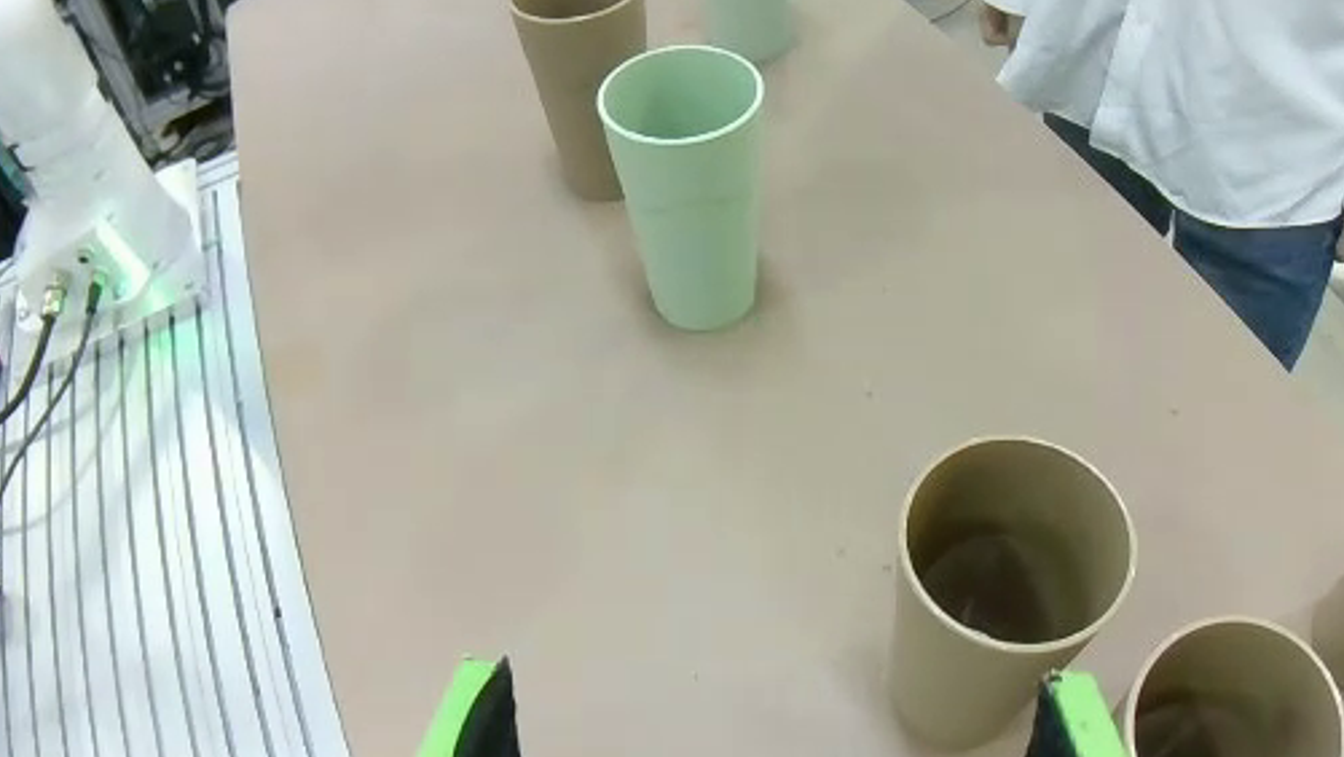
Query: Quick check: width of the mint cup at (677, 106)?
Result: 73 millimetres
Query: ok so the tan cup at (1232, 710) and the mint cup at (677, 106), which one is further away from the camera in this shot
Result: the mint cup
